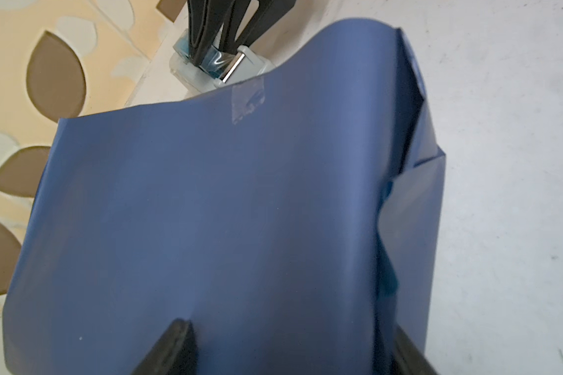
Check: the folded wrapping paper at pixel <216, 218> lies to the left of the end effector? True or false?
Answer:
True.
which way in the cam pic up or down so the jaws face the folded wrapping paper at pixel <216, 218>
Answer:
Up.
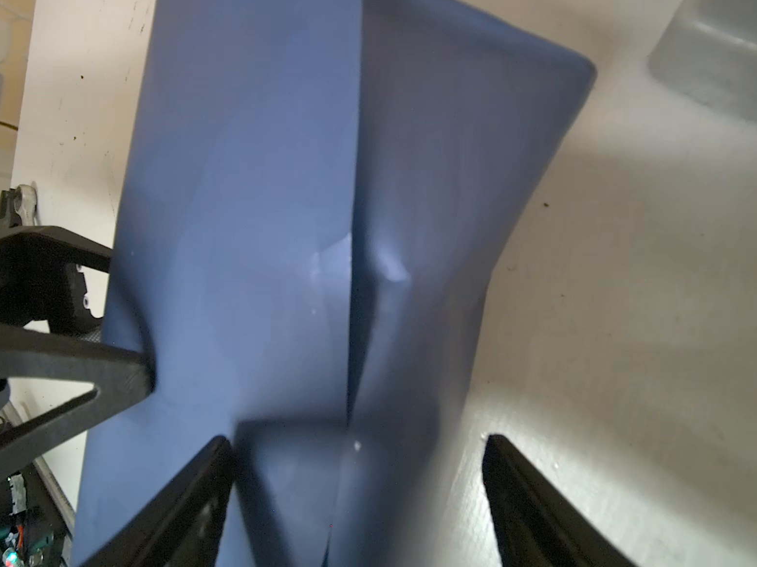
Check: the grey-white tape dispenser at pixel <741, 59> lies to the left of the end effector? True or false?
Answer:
False.
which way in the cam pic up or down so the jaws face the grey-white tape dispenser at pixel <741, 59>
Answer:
Up.
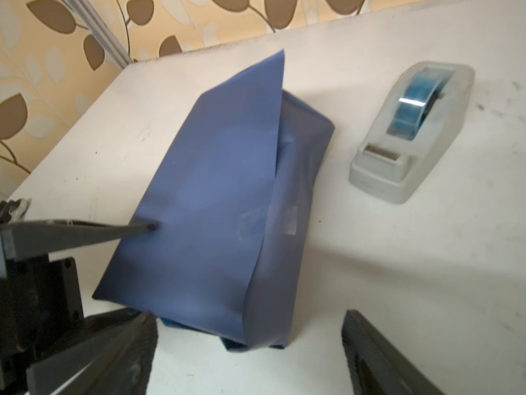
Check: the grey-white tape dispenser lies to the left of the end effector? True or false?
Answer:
False.
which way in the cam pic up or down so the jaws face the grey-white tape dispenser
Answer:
Up.
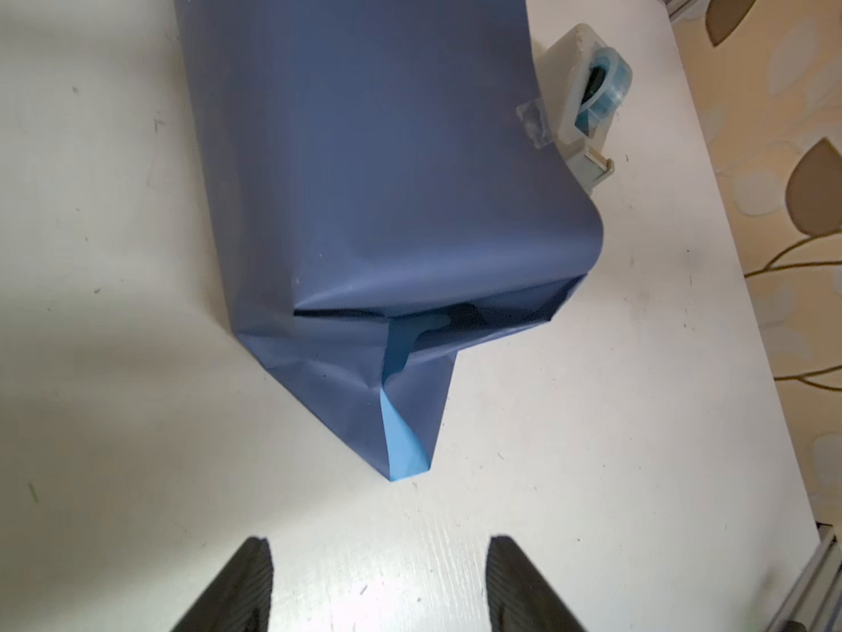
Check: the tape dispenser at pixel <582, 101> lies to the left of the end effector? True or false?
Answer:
False.
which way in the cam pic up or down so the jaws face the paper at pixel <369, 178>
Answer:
Up.
